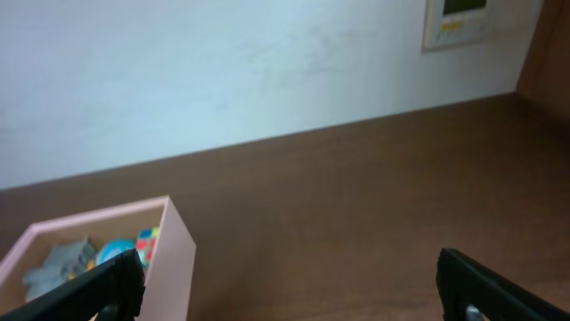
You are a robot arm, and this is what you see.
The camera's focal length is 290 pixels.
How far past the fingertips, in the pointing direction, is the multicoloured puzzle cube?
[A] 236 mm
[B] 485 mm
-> A
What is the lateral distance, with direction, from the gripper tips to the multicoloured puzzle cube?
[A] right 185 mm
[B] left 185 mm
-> B
